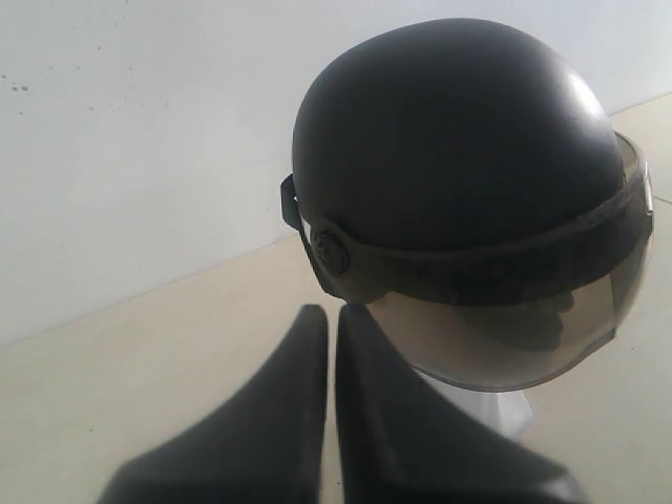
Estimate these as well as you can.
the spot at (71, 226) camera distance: 28 inches
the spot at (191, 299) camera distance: 32 inches
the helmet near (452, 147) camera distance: 9 inches
